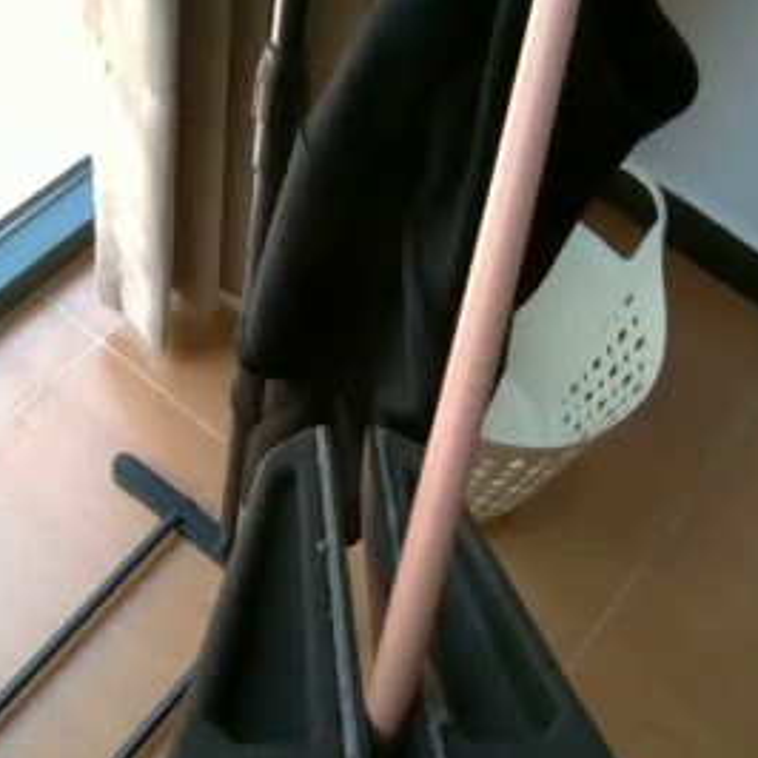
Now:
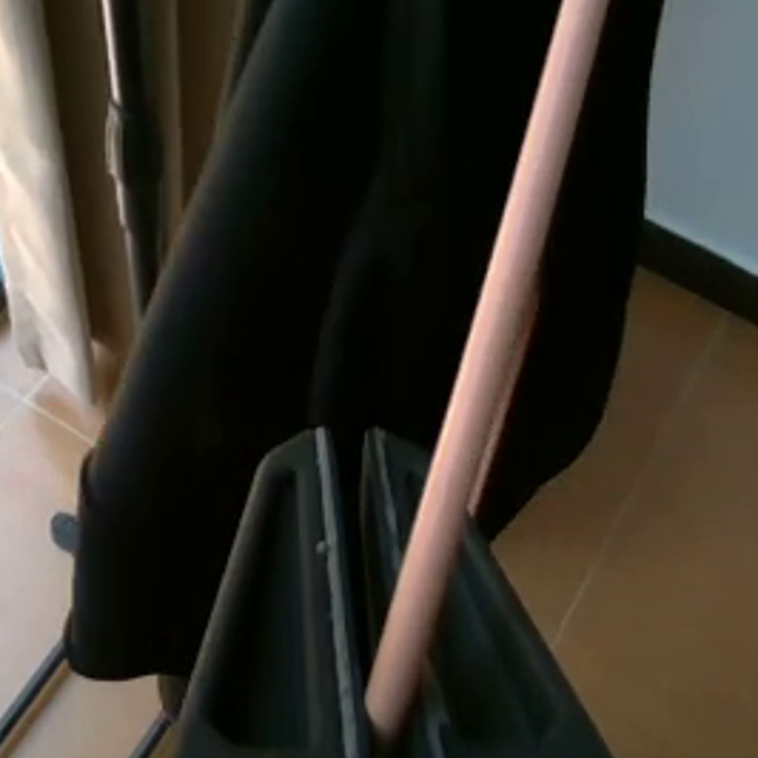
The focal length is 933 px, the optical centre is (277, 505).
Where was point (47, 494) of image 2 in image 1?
[111, 433]
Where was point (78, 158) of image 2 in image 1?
[189, 107]
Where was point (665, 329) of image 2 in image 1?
[735, 347]
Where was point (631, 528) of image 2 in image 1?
[678, 537]
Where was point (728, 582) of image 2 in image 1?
out of view
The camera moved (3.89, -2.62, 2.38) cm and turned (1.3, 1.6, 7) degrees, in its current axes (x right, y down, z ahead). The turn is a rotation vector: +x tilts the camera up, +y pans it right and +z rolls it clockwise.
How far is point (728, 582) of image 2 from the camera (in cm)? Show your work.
Match in image 1: out of view, so can't triangulate
Estimated depth: about 126.8 cm
